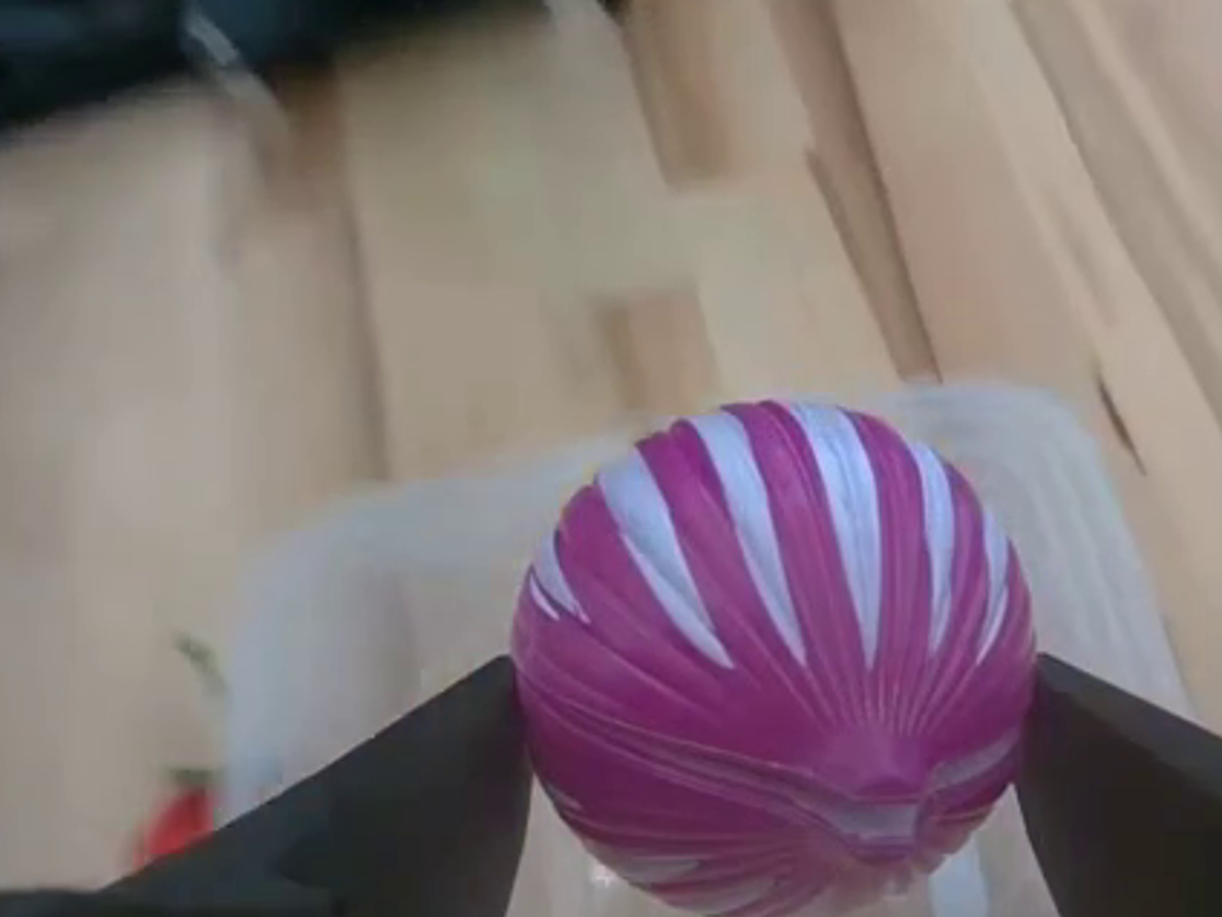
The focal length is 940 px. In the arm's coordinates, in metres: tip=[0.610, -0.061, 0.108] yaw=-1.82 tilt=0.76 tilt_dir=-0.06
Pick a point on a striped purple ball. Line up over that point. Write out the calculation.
Striped purple ball: at (776, 647)
Going straight down, the gripper lands at: (778, 685)
Gap right in the image ≈ 0.003 m
Gap up in the image ≈ -0.002 m
Image right, in the arm's axes = (cos(yaw), sin(yaw)) = (cos(-1.82), sin(-1.82)) = (-0.247, -0.969)
Image up, in the arm's axes = (-sin(yaw), cos(yaw)) = (0.969, -0.247)
Move = gap right × image right + gap up × image up = 0.003 × (-0.247, -0.969) + (-0.002) × (0.969, -0.247) = (-0.003, -0.002) m
Target = tip + move = (0.610, -0.061) + (-0.003, -0.002) = (0.607, -0.063) m
Distance to move = √((-0.003)² + (-0.002)²) = 0.004 m
Lined up to begin with (within 0.02 m)? 0.004 < 0.02, so yes
